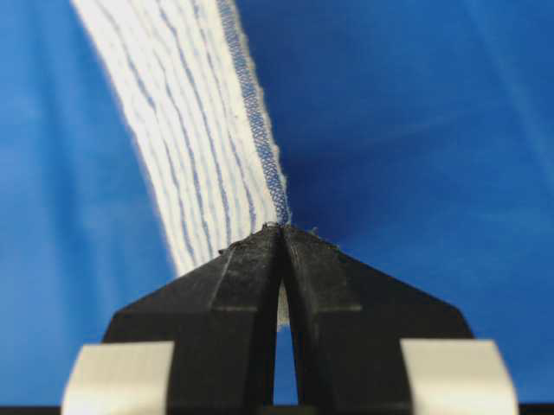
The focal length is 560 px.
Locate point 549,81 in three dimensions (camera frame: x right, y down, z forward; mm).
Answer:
(169, -82, 344)

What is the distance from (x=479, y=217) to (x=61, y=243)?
9.78 inches

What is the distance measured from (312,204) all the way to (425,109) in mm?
93

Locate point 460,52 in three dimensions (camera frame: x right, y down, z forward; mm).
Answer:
(118, -104, 356)

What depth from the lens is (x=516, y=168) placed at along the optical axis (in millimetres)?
331

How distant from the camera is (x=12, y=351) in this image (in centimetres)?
32.7

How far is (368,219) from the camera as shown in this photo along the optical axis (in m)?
0.331

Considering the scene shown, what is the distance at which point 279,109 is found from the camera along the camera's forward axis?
1.169ft

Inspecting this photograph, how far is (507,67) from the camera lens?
350 mm

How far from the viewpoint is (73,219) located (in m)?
0.344

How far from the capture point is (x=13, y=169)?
35.8 cm

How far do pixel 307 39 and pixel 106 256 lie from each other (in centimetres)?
18.9

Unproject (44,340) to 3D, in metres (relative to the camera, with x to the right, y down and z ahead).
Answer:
(-0.133, 0.073, 0.327)

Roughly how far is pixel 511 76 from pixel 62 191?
28.7 cm

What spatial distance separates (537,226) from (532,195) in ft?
0.061

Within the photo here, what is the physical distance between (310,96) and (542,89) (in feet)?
0.464

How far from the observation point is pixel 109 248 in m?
0.336

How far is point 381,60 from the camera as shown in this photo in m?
0.360
